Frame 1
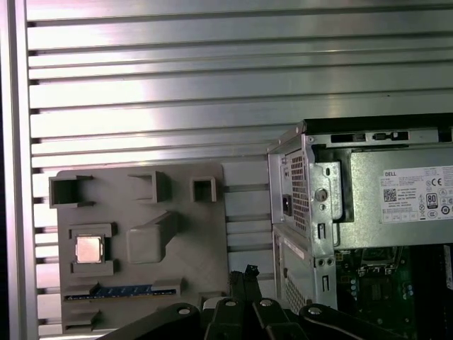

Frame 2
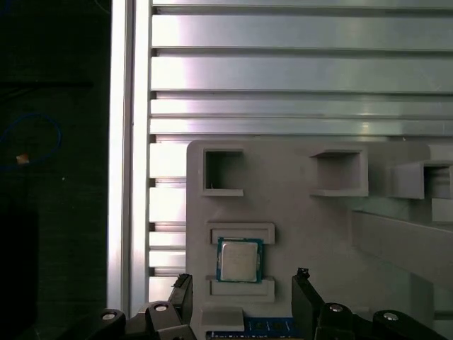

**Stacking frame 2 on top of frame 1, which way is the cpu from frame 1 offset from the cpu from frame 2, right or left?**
Left.

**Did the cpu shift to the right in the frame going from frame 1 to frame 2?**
Yes.

